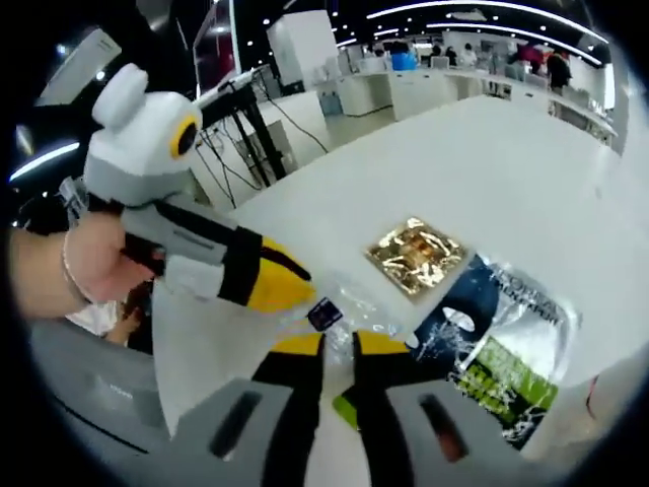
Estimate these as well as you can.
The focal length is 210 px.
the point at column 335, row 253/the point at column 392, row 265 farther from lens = point at column 335, row 253
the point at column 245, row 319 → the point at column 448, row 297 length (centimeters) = 16.2
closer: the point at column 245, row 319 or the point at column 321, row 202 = point at column 245, row 319
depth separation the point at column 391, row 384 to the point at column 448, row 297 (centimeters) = 6.7
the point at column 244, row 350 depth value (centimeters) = 14.2
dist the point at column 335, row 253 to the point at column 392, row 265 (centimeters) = 5.4
